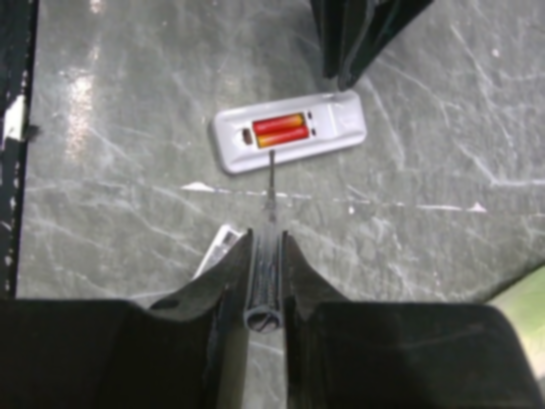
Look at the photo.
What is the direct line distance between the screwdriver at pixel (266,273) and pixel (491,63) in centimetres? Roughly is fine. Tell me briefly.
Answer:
approx 39 centimeters
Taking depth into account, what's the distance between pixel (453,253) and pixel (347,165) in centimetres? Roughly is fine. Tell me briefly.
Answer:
Around 16 centimeters.
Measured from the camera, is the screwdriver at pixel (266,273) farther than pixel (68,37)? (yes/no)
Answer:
No
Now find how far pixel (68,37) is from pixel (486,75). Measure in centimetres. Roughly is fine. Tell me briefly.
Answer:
40 centimeters or so.
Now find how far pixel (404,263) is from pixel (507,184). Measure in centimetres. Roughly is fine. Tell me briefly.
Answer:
~17 centimeters
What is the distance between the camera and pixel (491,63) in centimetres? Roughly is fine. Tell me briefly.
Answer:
About 37 centimeters.
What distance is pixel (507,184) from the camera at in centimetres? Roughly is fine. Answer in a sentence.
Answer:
Its depth is about 38 centimeters.
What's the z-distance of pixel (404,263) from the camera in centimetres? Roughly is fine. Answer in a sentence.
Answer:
It's roughly 33 centimeters from the lens.
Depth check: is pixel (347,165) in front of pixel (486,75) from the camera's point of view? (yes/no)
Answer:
Yes
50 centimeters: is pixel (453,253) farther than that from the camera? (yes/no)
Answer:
No
